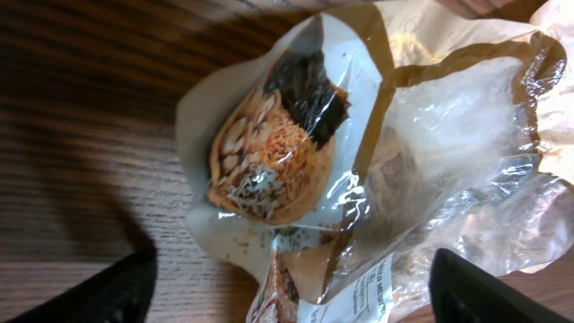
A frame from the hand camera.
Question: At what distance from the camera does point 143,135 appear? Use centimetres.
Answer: approx. 7.7 cm

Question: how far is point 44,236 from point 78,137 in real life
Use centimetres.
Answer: approx. 3.3 cm

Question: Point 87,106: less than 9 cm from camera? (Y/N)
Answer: Y

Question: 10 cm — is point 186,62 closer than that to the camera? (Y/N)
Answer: Y

